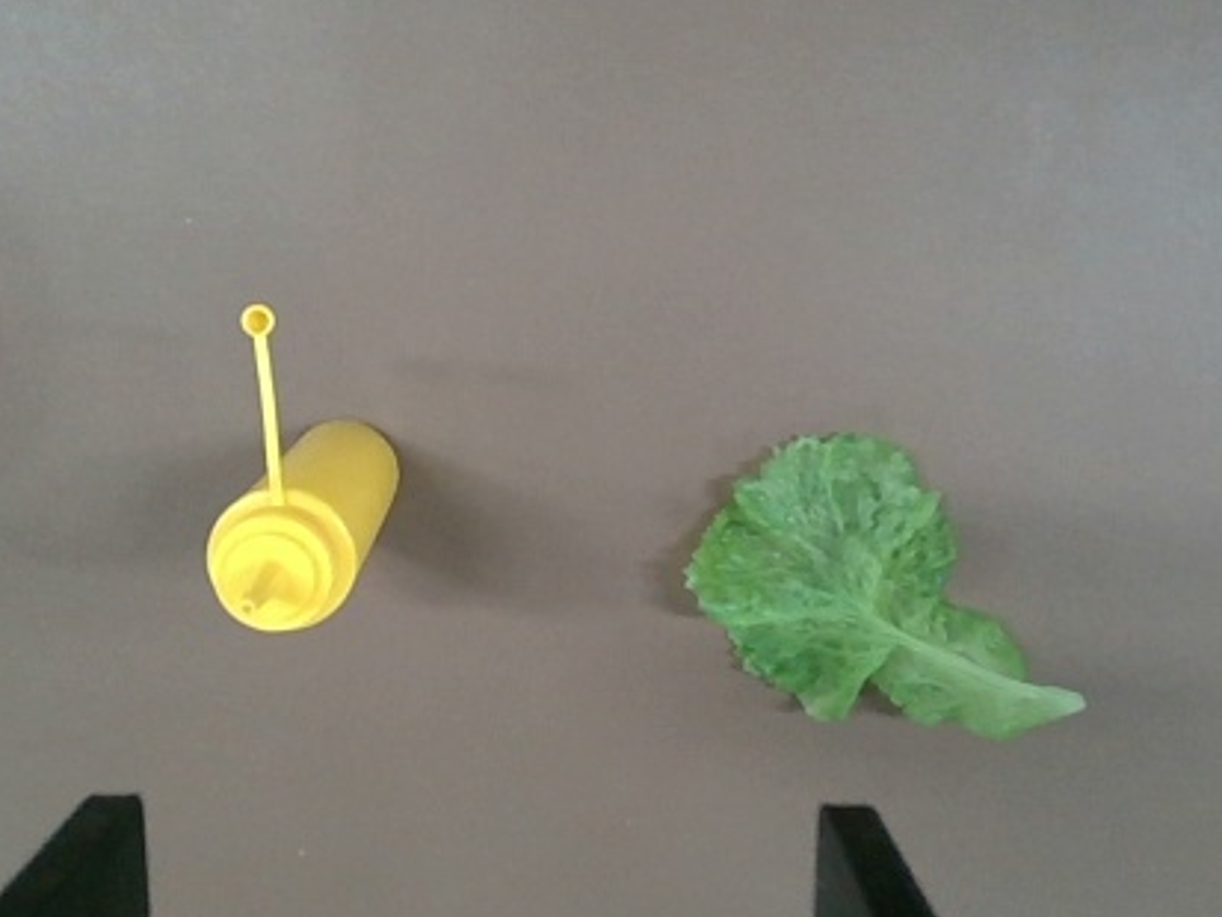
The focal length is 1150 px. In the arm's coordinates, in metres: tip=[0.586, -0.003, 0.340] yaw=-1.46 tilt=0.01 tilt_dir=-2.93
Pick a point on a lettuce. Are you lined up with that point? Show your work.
Lettuce: pixel (826, 563)
Going straight down, the gripper lands at: (533, 452)
Gap right in the picture ≈ 0.125 m
Gap up in the picture ≈ -0.046 m
Picture right, in the arm's axes = (cos(yaw), sin(yaw)) = (cos(-1.46), sin(-1.46)) = (0.111, -0.994)
Picture up, in the arm's axes = (-sin(yaw), cos(yaw)) = (0.994, 0.111)
Move = gap right · picture right + gap up · picture up = 0.125 · (0.111, -0.994) + (-0.046) · (0.994, 0.111) = (-0.032, -0.129) m
New position = tip + move = (0.586, -0.003) + (-0.032, -0.129) = (0.554, -0.132) m
Distance to move = √((-0.032)² + (-0.129)²) = 0.133 m
Lined up (within 0.02 m)? 0.133 ≥ 0.02, so no
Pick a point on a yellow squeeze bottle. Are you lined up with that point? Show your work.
Yellow squeeze bottle: pixel (285, 554)
Going straight down, the gripper lands at: (533, 452)
Gap right in the picture ≈ -0.073 m
Gap up in the picture ≈ -0.007 m
Picture right, in the arm's axes = (cos(yaw), sin(yaw)) = (cos(-1.46), sin(-1.46)) = (0.111, -0.994)
Picture up, in the arm's axes = (-sin(yaw), cos(yaw)) = (0.994, 0.111)
Move = gap right · picture right + gap up · picture up = -0.073 · (0.111, -0.994) + (-0.007) · (0.994, 0.111) = (-0.015, 0.072) m
New position = tip + move = (0.586, -0.003) + (-0.015, 0.072) = (0.571, 0.069) m
Distance to move = √((-0.015)² + 0.072²) = 0.074 m
Lined up (within 0.02 m)? 0.074 ≥ 0.02, so no
